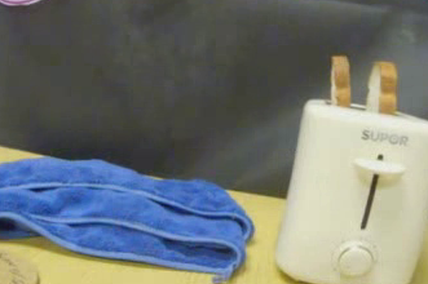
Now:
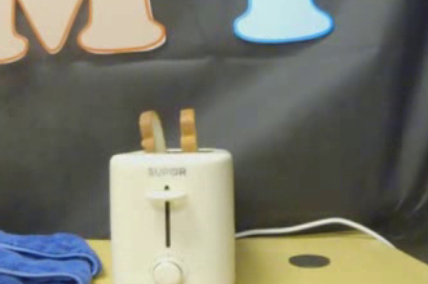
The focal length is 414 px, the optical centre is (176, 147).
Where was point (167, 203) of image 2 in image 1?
[376, 176]
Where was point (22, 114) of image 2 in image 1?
[168, 41]
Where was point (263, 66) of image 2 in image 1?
out of view
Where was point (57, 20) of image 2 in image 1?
out of view
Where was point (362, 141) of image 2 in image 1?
out of view
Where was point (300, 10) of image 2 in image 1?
out of view
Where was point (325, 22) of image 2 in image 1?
out of view
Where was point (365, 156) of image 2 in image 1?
out of view
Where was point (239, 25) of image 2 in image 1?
out of view
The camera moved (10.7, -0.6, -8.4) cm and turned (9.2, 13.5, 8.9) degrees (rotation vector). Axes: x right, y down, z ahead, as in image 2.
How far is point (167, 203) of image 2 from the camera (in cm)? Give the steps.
Match in image 1: (376, 176)
Lens distortion: too large to triangulate
Depth by eye ~ 43.1 cm
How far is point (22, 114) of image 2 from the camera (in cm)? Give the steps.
Match in image 1: (168, 41)
Lens distortion: too large to triangulate
Depth by eye ~ 82.2 cm
